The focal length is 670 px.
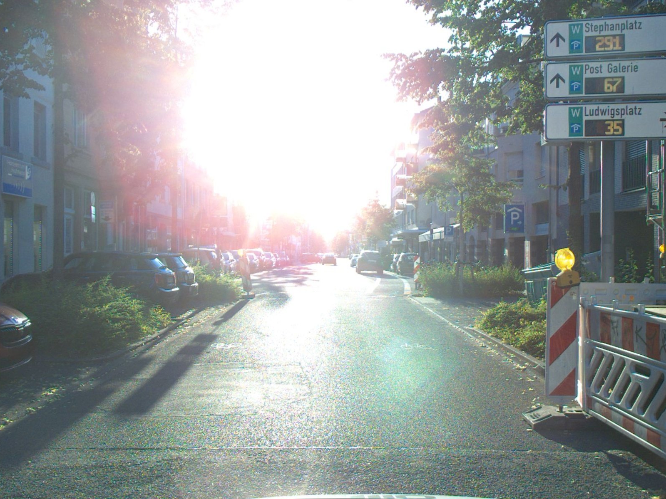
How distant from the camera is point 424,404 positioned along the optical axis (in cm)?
688

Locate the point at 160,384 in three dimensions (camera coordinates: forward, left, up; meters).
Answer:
(8.03, 2.05, -1.52)

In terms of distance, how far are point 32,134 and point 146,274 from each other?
1075cm

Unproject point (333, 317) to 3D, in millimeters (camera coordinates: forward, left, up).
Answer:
(15320, -19, -1467)

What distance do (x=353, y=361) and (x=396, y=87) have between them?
19.9 feet

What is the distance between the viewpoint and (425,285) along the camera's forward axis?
77.4 ft

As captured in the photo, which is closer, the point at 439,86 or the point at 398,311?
the point at 439,86

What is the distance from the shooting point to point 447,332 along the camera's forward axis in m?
12.9

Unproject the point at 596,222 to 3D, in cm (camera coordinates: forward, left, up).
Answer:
(2550, -1008, 100)

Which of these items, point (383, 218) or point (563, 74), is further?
point (383, 218)

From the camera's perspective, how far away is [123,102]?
1192 centimetres

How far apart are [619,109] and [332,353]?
5244mm

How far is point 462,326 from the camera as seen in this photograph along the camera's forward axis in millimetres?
13666

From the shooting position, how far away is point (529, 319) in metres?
11.5

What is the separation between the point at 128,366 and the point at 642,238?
19.7 m

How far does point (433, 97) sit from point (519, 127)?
1.76 meters

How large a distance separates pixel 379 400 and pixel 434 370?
2.01m

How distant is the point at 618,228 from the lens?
918 inches

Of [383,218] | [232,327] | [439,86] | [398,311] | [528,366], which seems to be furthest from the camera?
[383,218]

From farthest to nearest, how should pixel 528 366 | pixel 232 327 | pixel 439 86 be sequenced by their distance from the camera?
1. pixel 232 327
2. pixel 439 86
3. pixel 528 366

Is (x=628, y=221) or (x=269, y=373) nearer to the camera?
(x=269, y=373)

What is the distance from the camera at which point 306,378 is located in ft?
26.4

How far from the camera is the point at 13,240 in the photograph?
2219 centimetres
